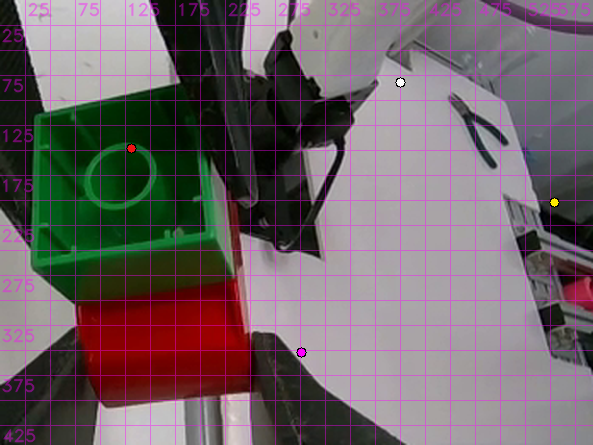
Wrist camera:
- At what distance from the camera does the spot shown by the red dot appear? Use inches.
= 4.5
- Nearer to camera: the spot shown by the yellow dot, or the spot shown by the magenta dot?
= spot shown by the magenta dot
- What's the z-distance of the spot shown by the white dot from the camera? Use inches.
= 37.0
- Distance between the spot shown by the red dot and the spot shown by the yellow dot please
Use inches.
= 120.8
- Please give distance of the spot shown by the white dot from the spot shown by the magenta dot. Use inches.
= 19.2
